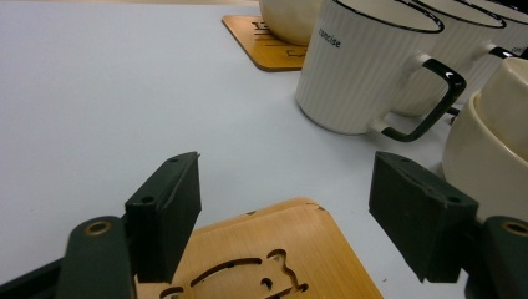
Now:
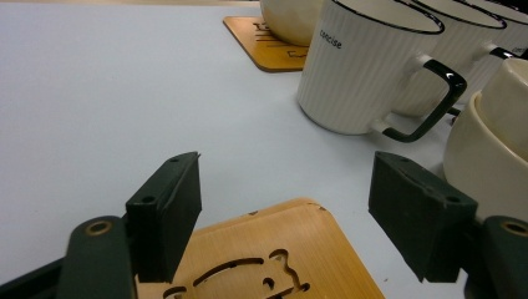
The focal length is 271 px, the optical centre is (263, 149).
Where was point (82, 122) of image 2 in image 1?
[79, 121]
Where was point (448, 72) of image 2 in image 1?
[448, 71]
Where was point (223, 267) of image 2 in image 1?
[221, 267]
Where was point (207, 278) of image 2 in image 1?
[204, 278]
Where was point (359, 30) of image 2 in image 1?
[358, 29]
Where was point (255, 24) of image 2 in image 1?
[254, 23]
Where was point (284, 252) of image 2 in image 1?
[282, 252]
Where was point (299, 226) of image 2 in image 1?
[297, 225]
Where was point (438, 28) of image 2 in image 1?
[438, 26]
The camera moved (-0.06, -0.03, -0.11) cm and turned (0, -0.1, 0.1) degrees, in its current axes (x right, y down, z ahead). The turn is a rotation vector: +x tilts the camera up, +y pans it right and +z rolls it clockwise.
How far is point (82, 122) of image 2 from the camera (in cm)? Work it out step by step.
Same point in image 1: (79, 121)
Lens distortion: small
With the camera's turn undone = (79, 121) rotated by (0, 0.1, -0.1) degrees = (80, 121)
Parallax in x = 80 − 82 = -2 px, too small to triangulate
Depth by eye ≈ 19.3 cm
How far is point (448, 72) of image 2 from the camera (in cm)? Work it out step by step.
Same point in image 1: (448, 71)
Lens distortion: small
With the camera's turn undone = (448, 71) rotated by (0, 0.1, -0.1) degrees = (449, 71)
Parallax in x = 449 − 448 = 1 px, too small to triangulate
Depth by eye ≈ 16.9 cm
